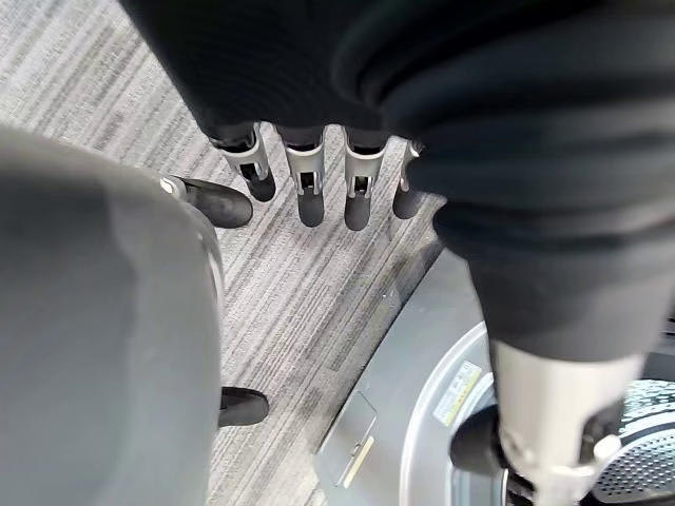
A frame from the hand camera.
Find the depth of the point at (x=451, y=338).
~0.47 m.
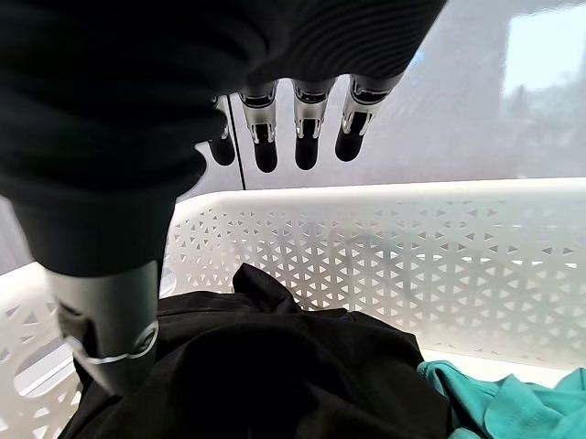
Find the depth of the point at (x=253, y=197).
~0.26 m.
